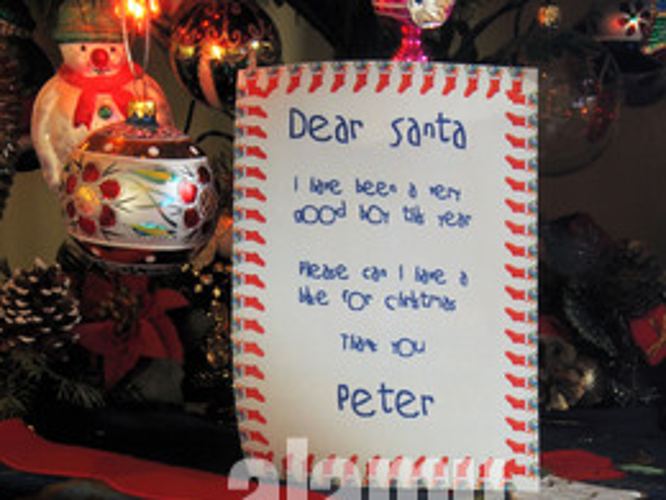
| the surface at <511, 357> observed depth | 109.1cm |
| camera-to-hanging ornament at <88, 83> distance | 118.8cm |
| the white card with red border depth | 109.7cm |
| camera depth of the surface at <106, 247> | 111.2cm |
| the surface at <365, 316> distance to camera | 109.7cm |
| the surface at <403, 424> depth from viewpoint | 109.5cm |
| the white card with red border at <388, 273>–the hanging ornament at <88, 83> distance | 19.9cm |
